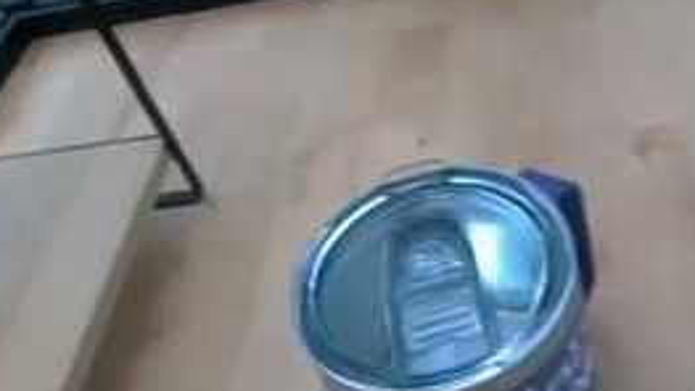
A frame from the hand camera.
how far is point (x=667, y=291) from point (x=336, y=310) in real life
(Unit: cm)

~17.1 cm

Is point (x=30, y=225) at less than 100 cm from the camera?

Yes

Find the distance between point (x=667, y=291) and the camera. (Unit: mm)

~378 mm

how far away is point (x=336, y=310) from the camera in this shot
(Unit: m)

~0.298 m

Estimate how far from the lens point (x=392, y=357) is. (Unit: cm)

~27.7 cm

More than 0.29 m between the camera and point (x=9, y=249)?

Yes

